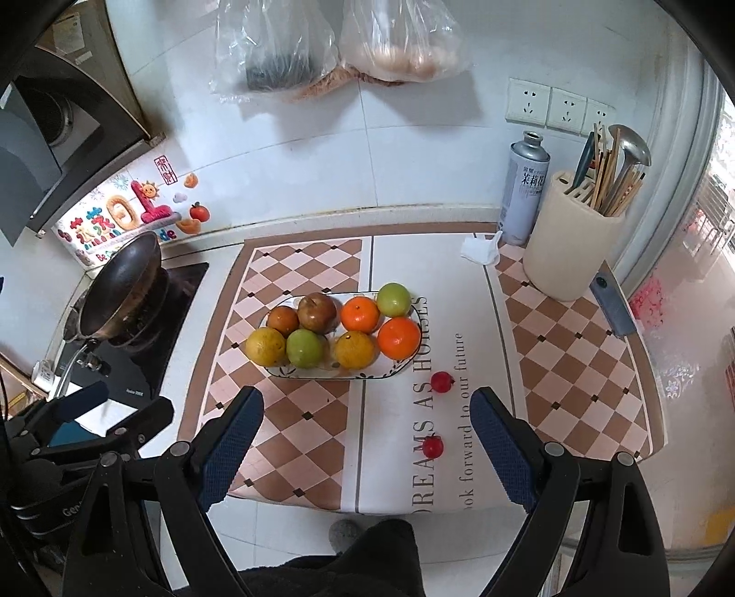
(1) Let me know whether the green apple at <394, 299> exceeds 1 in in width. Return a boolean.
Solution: True
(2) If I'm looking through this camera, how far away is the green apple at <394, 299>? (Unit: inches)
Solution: 16.5 in
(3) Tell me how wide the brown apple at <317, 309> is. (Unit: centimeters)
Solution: 6.1 cm
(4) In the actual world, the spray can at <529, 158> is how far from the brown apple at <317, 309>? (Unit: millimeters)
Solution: 453 mm
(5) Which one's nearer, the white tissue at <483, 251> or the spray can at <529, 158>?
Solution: The spray can
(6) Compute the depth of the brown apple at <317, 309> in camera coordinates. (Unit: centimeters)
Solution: 43.9 cm
